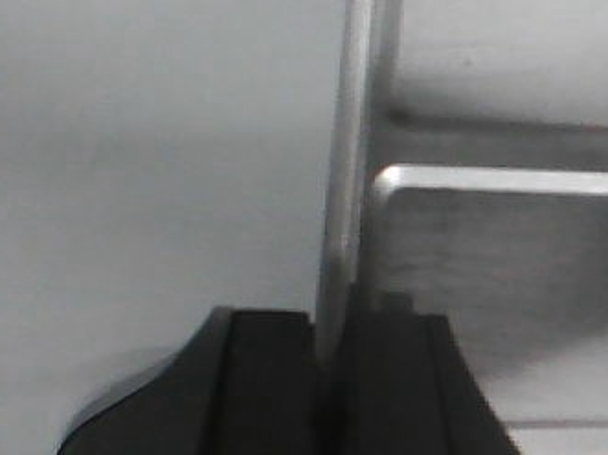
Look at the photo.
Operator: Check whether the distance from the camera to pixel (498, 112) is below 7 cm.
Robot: no
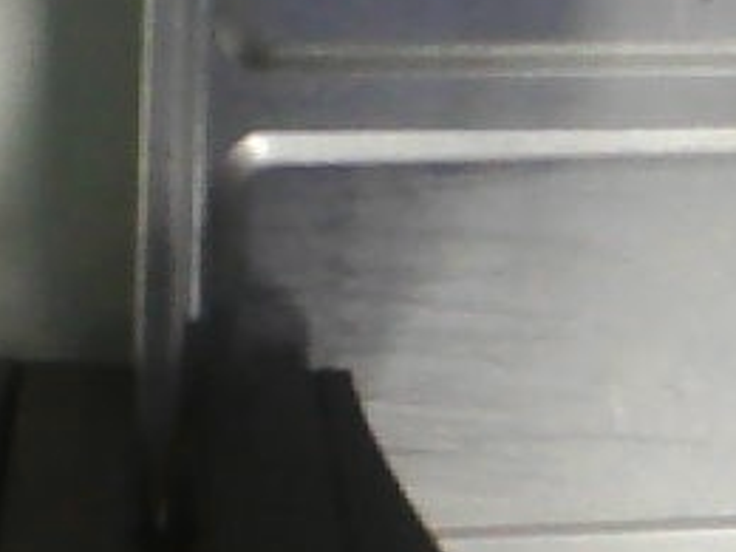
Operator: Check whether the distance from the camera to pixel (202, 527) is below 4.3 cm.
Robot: no
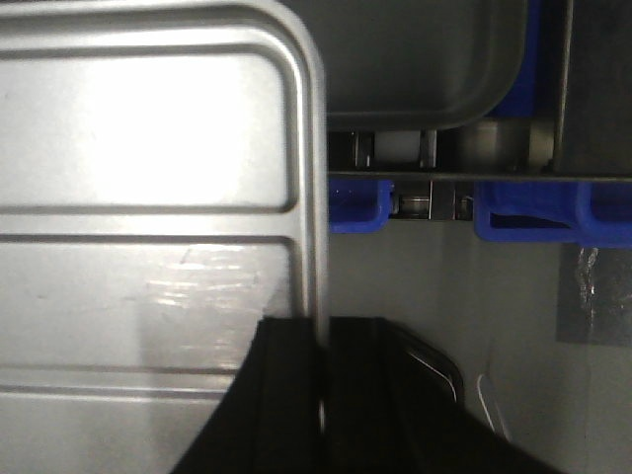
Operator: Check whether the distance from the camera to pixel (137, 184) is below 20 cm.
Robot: yes
